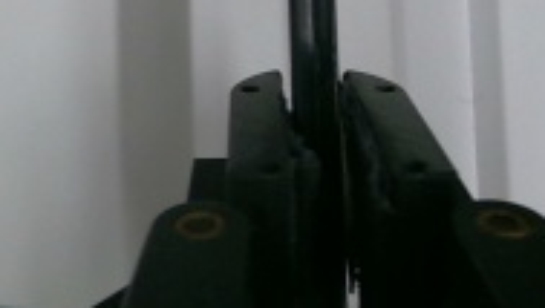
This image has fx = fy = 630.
camera range to point [439, 21] = 31.5 centimeters
camera range gap point [485, 47] over point [232, 27] = 4.9 centimeters
viewer distance to point [379, 159] = 8.6 centimeters
point [12, 59] distance from lens = 24.2 centimeters
point [85, 113] observed depth = 25.4 centimeters
est. distance point [12, 59] to point [439, 21] = 20.3 centimeters
range point [142, 93] to point [379, 159] = 19.1 centimeters
